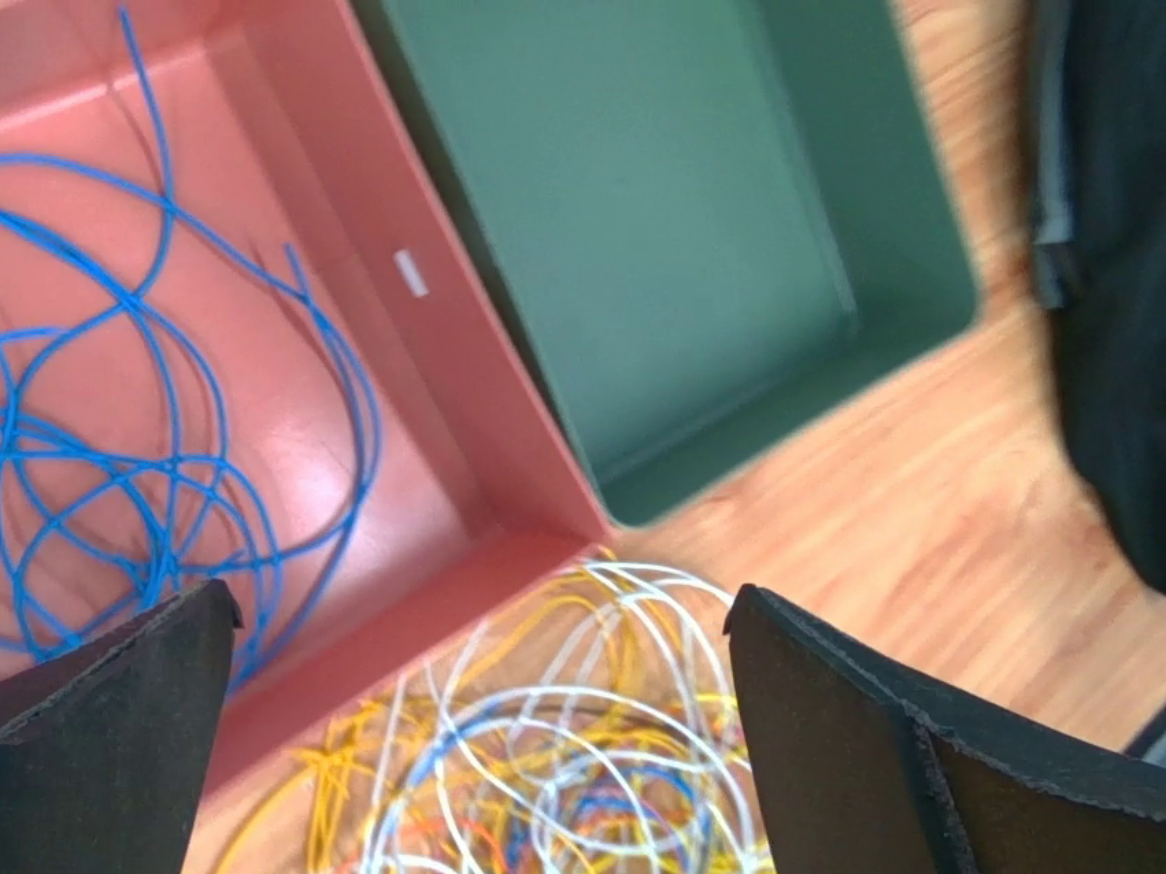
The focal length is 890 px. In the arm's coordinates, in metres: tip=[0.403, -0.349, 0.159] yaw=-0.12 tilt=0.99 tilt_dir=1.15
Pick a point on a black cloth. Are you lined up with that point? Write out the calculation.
Black cloth: at (1163, 203)
Where the gripper would land if it went straight down: (298, 579)
Offset right in the image ≈ 0.365 m
Offset up in the image ≈ 0.162 m
Image right, in the arm's axes = (cos(yaw), sin(yaw)) = (cos(-0.12), sin(-0.12)) = (0.993, -0.120)
Image up, in the arm's axes = (-sin(yaw), cos(yaw)) = (0.120, 0.993)
Move = offset right · image right + offset up · image up = 0.365 · (0.993, -0.120) + 0.162 · (0.120, 0.993) = (0.382, 0.117) m
New position = tip + move = (0.403, -0.349) + (0.382, 0.117) = (0.785, -0.232) m
Length of the move = √(0.382² + 0.117²) = 0.400 m
Lined up (within 0.02 m)? 0.400 ≥ 0.02, so no
